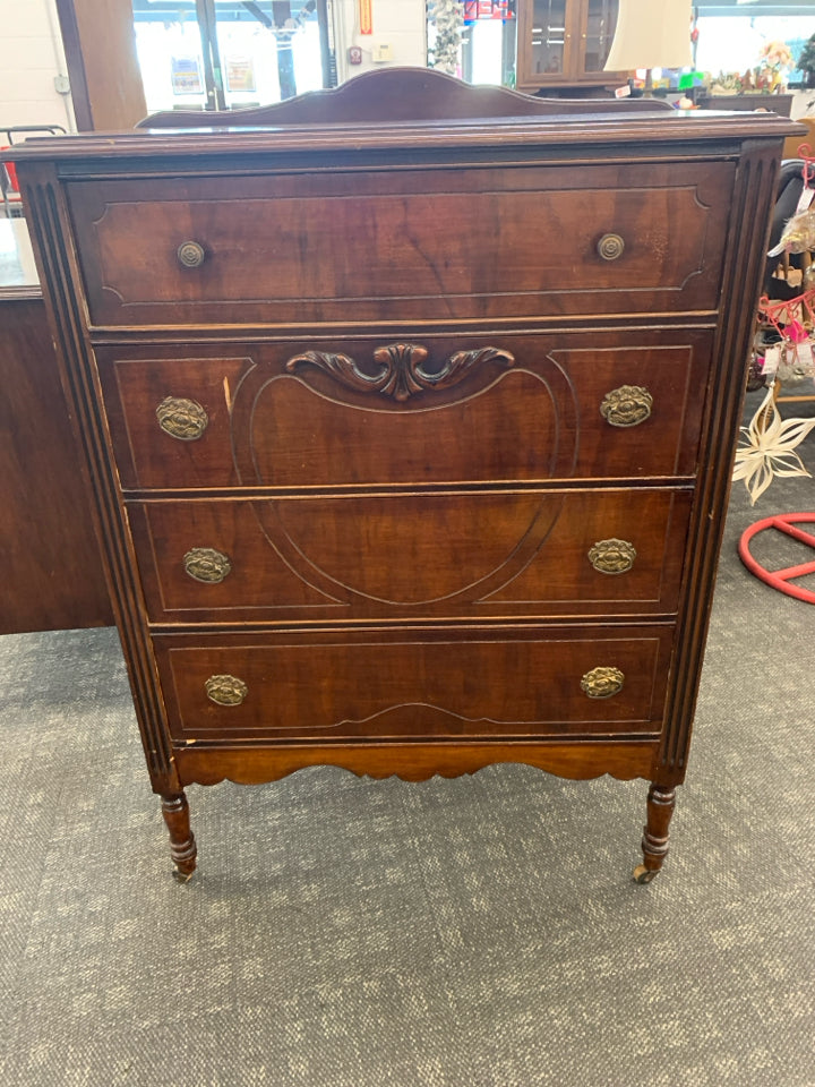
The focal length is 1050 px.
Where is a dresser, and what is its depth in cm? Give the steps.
Location: (406, 426)
Opposite edges: (378, 75), (440, 771)
Span in pixels = sqrt((440 - 378)**2 + (771 - 75)**2) = 699 px
Real span ~ 90.5 cm
Depth = focal length * real span / span in pixels = 1050 * 90.5 / 699 = 135.9 cm
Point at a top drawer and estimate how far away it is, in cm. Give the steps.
Location: (402, 244)
Opposite edges: (80, 253), (723, 234)
Span in pixels = sqrt((723 - 80)**2 + (253 - 234)**2) = 643 px
Real span ~ 77.4 cm
Depth = focal length * real span / span in pixels = 1050 * 77.4 / 643 = 126.4 cm
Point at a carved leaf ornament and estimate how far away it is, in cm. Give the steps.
Location: (400, 368)
Opposite edges: (289, 370), (513, 364)
Span in pixels = sqrt((513 - 289)**2 + (370 - 364)**2) = 224 px
Real span ~ 28.2 cm
Depth = focal length * real span / span in pixels = 1050 * 28.2 / 224 = 132.2 cm
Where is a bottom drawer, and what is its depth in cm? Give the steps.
Location: (417, 683)
Opposite edges: (163, 687), (666, 678)
Span in pixels = sqrt((666 - 163)**2 + (687 - 678)**2) = 503 px
Real span ~ 73.5 cm
Depth = focal length * real span / span in pixels = 1050 * 73.5 / 503 = 153.4 cm
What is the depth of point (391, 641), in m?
1.511
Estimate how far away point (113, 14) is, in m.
2.009
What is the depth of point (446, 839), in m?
1.806
